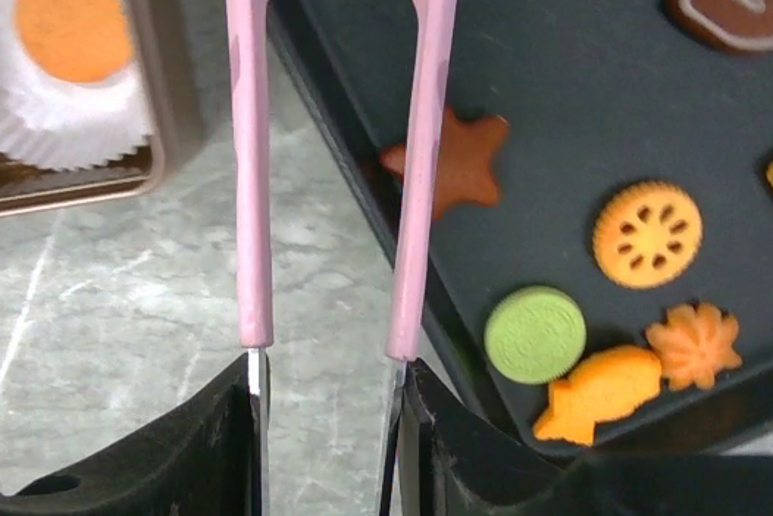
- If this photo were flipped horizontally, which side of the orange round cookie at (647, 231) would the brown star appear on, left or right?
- Right
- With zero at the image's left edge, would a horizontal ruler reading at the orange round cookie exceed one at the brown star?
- Yes
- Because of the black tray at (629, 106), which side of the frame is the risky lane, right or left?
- Right
